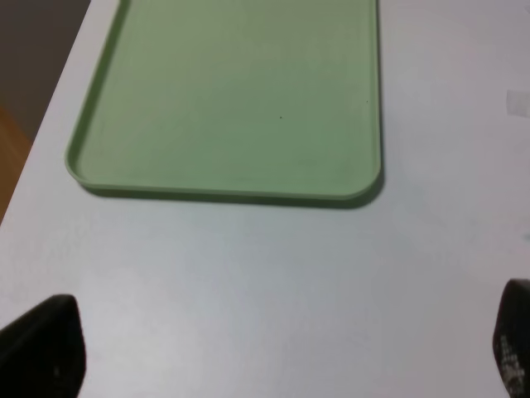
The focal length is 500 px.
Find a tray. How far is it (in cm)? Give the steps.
Pixel: (231, 99)
Opposite edges: (84, 104), (378, 104)
Apparent size = 378 - 84 = 294 px
True size ≈ 26.4 cm
Depth = focal length * true size / apparent size = 500 * 26.4 / 294 = 44.9 cm
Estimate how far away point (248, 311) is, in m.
0.361
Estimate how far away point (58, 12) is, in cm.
82.0
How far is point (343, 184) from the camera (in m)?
0.408
